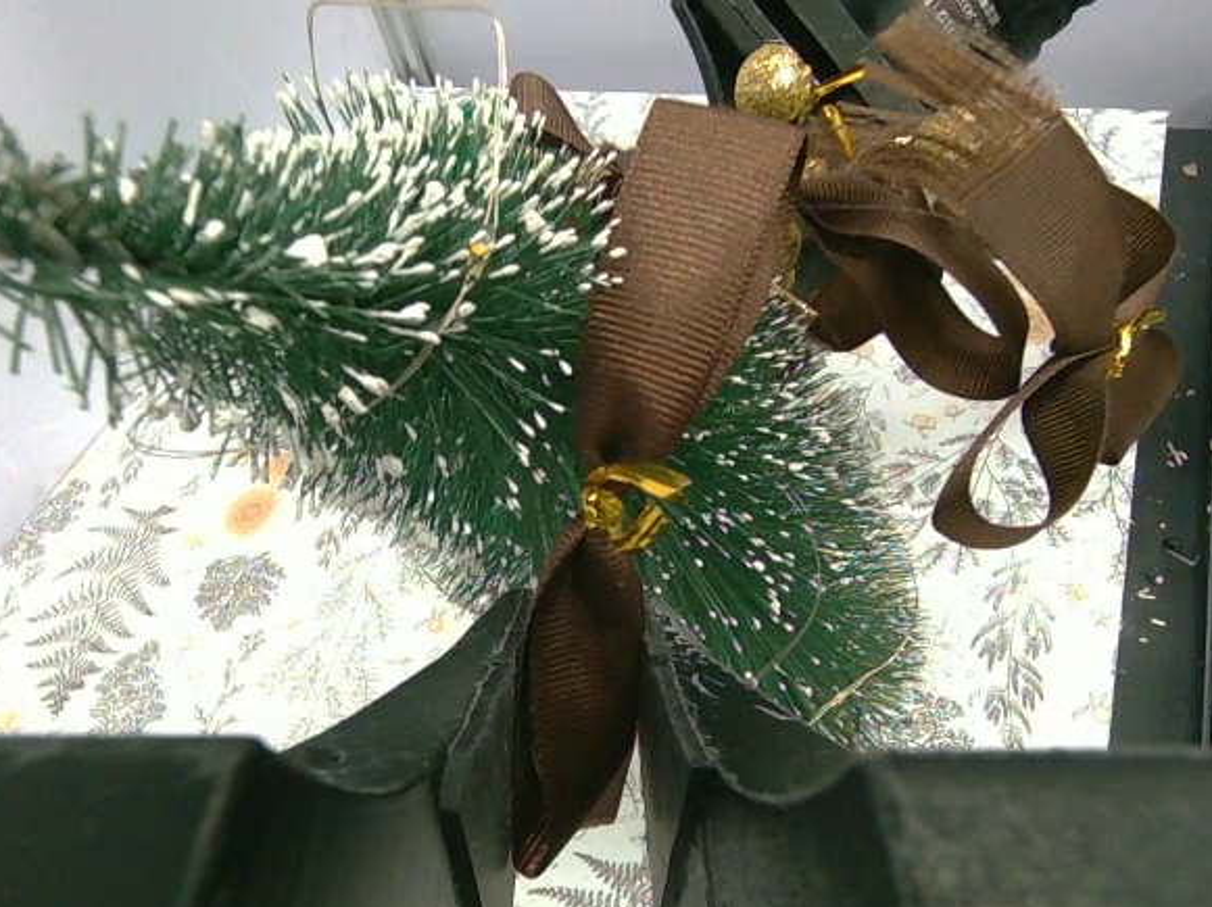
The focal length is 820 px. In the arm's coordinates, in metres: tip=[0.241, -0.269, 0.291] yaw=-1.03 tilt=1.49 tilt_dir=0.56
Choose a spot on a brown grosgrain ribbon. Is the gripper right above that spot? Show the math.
Brown grosgrain ribbon: at (674, 270)
Going straight down, the gripper lands at: (580, 613)
Gap right in the image ≈ 0.026 m
Gap up in the image ≈ 0.015 m
Image right, in the arm's axes = (cos(yaw), sin(yaw)) = (cos(-1.03), sin(-1.03)) = (0.515, -0.857)
Image up, in the arm's axes = (-sin(yaw), cos(yaw)) = (0.857, 0.515)
Move = gap right × image right + gap up × image up = 0.026 × (0.515, -0.857) + 0.015 × (0.857, 0.515) = (0.026, -0.015) m
Target = tip + move = (0.241, -0.269) + (0.026, -0.015) = (0.267, -0.284) m
Length of the move = √(0.026² + (-0.015)²) = 0.030 m
Lined up (within 0.02 m)? 0.030 ≥ 0.02, so no
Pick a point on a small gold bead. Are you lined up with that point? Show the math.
Small gold bead: at (774, 80)
Going straight down, the gripper lands at: (580, 613)
Gap right in the image ≈ 0.047 m
Gap up in the image ≈ 0.080 m
Image right, in the arm's axes = (cos(yaw), sin(yaw)) = (cos(-1.03), sin(-1.03)) = (0.515, -0.857)
Image up, in the arm's axes = (-sin(yaw), cos(yaw)) = (0.857, 0.515)
Move = gap right × image right + gap up × image up = 0.047 × (0.515, -0.857) + 0.080 × (0.857, 0.515) = (0.093, 0.001) m
Target = tip + move = (0.241, -0.269) + (0.093, 0.001) = (0.334, -0.268) m
Length of the move = √(0.093² + 0.001²) = 0.093 m
Lined up (within 0.02 m)? 0.093 ≥ 0.02, so no
